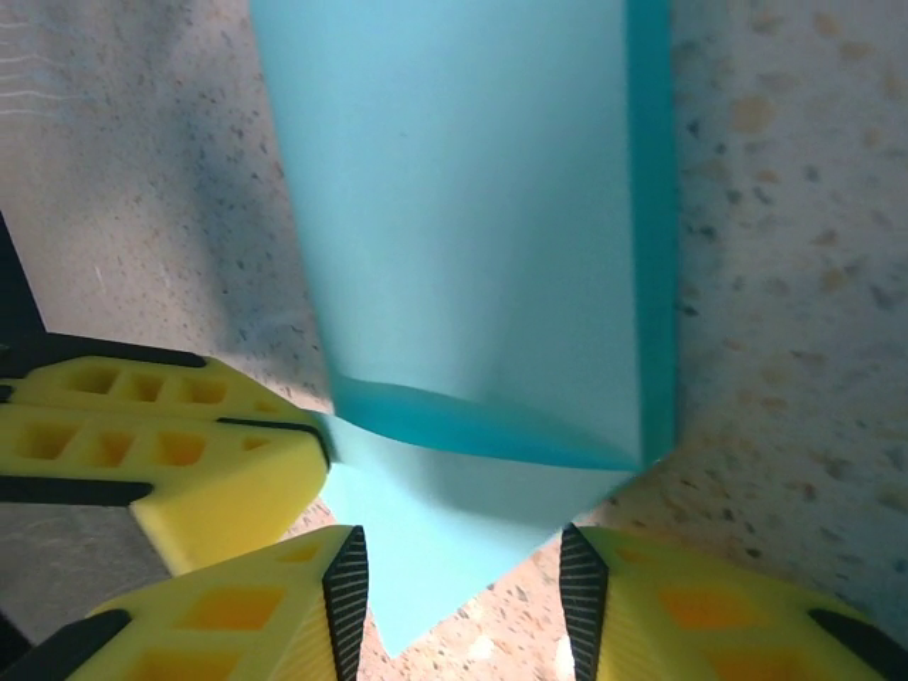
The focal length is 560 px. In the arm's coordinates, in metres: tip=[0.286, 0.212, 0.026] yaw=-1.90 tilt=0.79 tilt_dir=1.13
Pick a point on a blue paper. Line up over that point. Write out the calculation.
Blue paper: pixel (477, 145)
Spot straight below the gripper: (514, 516)
Offset right in the image ≈ -0.009 m
Offset up in the image ≈ 0.063 m
Image right, in the arm's axes = (cos(yaw), sin(yaw)) = (cos(-1.90), sin(-1.90)) = (-0.323, -0.946)
Image up, in the arm's axes = (-sin(yaw), cos(yaw)) = (0.946, -0.323)
Move = offset right · image right + offset up · image up = -0.009 · (-0.323, -0.946) + 0.063 · (0.946, -0.323) = (0.063, -0.012) m
Goal = tip + move = (0.286, 0.212) + (0.063, -0.012) = (0.349, 0.200) m
Distance to move = √(0.063² + (-0.012)²) = 0.064 m
Lined up already (within 0.02 m)? 0.064 ≥ 0.02, so no
